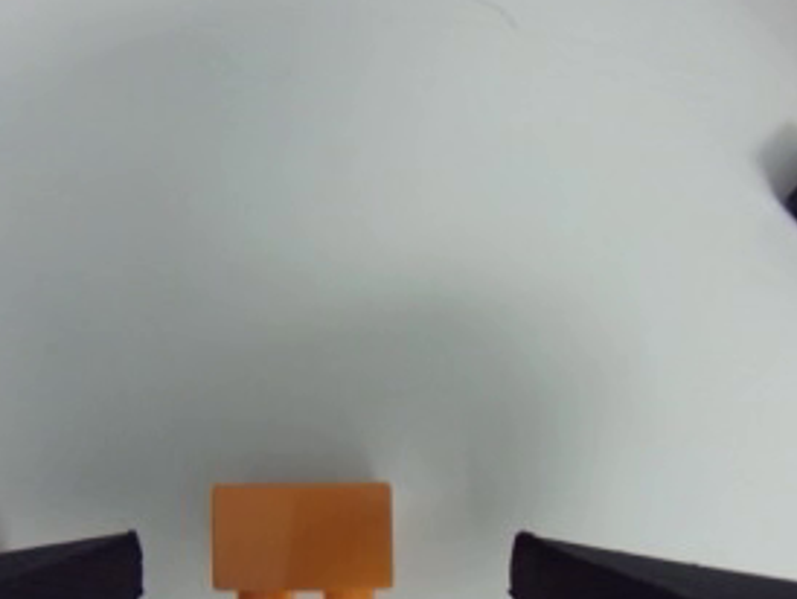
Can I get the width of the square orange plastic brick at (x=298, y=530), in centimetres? 1.8 centimetres
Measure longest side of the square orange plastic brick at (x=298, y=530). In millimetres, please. 31 millimetres
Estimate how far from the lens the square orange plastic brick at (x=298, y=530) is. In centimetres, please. 11.2 centimetres
